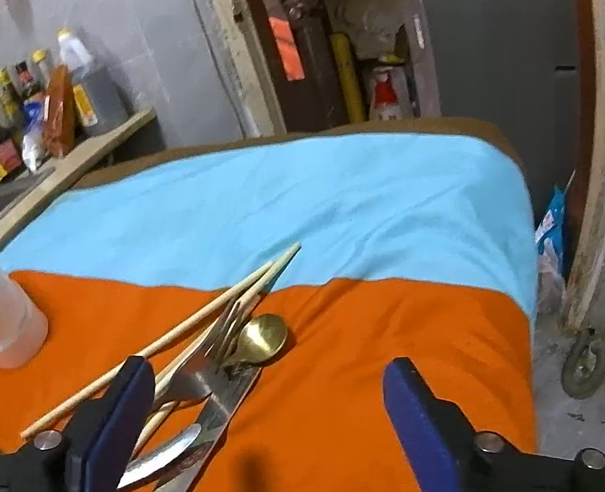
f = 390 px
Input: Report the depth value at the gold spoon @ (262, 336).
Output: 19.5 centimetres
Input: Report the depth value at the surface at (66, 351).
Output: 22.7 centimetres
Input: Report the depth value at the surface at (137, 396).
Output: 9.4 centimetres
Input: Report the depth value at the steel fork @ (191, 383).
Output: 18.7 centimetres
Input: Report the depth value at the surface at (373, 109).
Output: 162.0 centimetres
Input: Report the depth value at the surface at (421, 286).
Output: 20.8 centimetres
